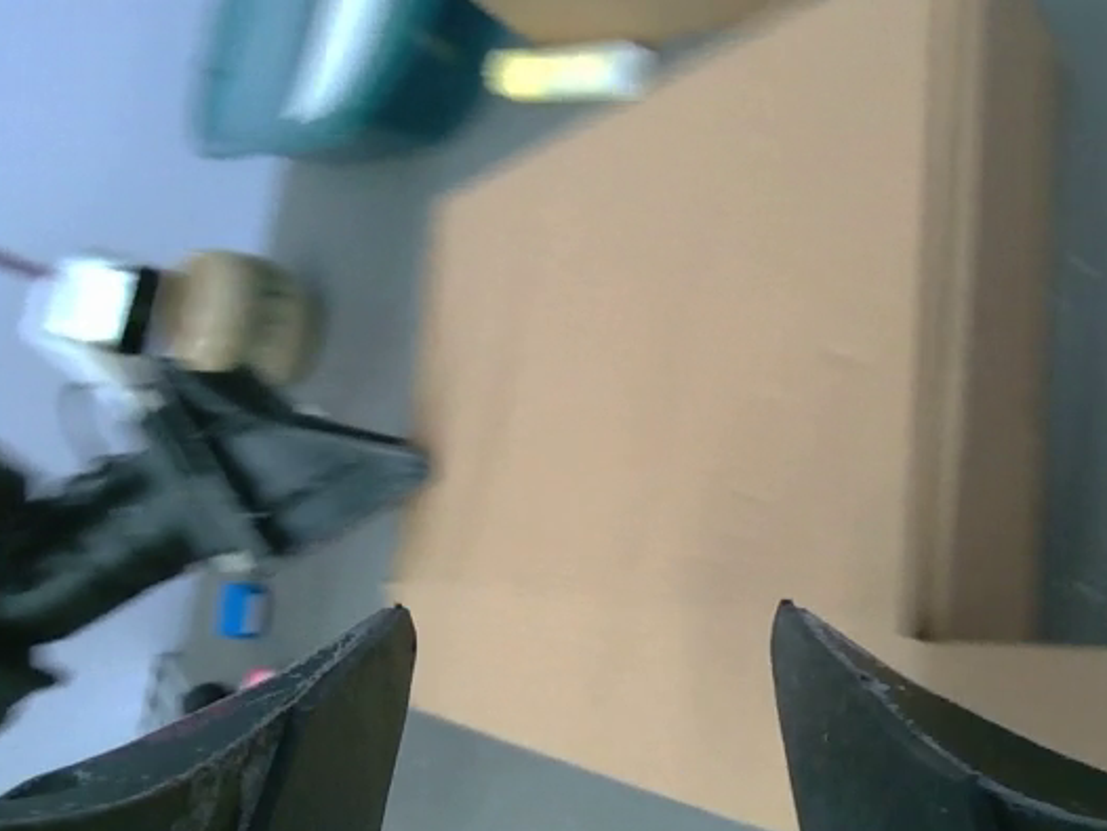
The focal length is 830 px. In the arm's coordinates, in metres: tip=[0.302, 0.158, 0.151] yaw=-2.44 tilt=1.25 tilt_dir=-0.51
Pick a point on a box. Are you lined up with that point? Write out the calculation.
Box: at (731, 358)
Where the gripper would land if lowered vertically: (846, 645)
Gap right in the image ≈ -0.033 m
Gap up in the image ≈ 0.087 m
Image right, in the arm's axes = (cos(yaw), sin(yaw)) = (cos(-2.44), sin(-2.44)) = (-0.764, -0.645)
Image up, in the arm's axes = (-sin(yaw), cos(yaw)) = (0.645, -0.764)
Move = gap right * image right + gap up * image up = -0.033 * (-0.764, -0.645) + 0.087 * (0.645, -0.764) = (0.081, -0.045) m
Goal = tip + move = (0.302, 0.158) + (0.081, -0.045) = (0.383, 0.113) m
Length of the move = sqrt(0.081^2 + (-0.045)^2) = 0.093 m
Lined up (within 0.02 m)? 0.093 >= 0.02, so no
